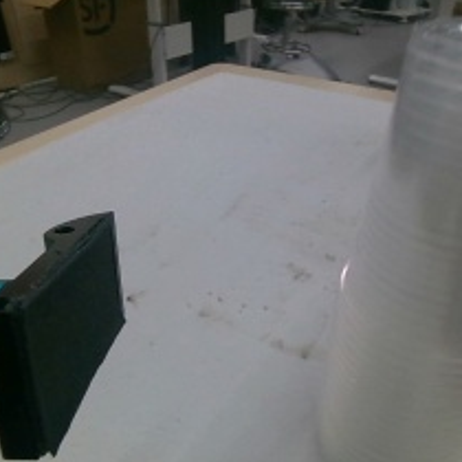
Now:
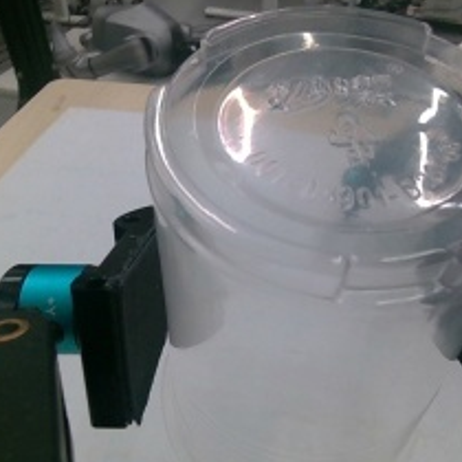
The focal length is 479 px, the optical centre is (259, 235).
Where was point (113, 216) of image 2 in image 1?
[226, 123]
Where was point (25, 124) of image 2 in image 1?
[186, 80]
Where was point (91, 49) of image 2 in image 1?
hidden
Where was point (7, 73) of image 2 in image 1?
hidden
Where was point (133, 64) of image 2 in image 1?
hidden
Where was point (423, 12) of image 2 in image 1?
out of view
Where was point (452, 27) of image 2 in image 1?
out of view
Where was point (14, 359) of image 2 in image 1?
on the gripper
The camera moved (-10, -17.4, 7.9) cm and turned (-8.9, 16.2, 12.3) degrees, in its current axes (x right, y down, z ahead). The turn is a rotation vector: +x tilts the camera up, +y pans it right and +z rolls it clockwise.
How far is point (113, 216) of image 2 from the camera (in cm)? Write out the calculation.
Match in image 1: (226, 123)
Lens distortion: small
Without the rotation = (226, 123) rotated by (8.9, -16.2, -12.3) degrees = (43, 56)
Disparity in y = 56 − 216 = -160 px
Pixels from centre = 56 − 235 = -179 px
Depth = (focal length × move down − pixels from centre × move ahead) / disparity = (479 × (-17.4) − (-179) × 7.9) / (-160) = (-8334.6 − (-1414.1)) / (-160) = -6920.5 / (-160) = 43.3 cm
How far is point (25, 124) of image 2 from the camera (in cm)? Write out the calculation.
Match in image 1: (186, 80)
Lens distortion: small
Without the rotation = (186, 80) rotated by (8.9, -16.2, -12.3) degrees = (-20, 10)
Disparity in y = 10 − 124 = -114 px
Pixels from centre = 10 − 235 = -225 px
Depth = (focal length × move down − pixels from centre × move ahead) / disparity = (479 × (-17.4) − (-225) × 7.9) / (-114) = (-8334.6 − (-1777.5)) / (-114) = -6557.1 / (-114) = 57.5 cm
